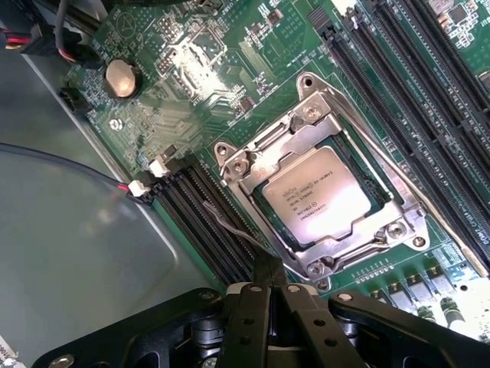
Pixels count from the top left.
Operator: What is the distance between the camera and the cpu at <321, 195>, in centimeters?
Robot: 14.9 centimeters.
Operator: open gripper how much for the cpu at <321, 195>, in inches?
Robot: 1.7 inches.
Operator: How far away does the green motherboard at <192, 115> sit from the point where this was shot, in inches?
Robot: 6.6 inches.
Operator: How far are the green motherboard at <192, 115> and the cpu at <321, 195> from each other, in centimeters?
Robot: 8.2 centimeters.
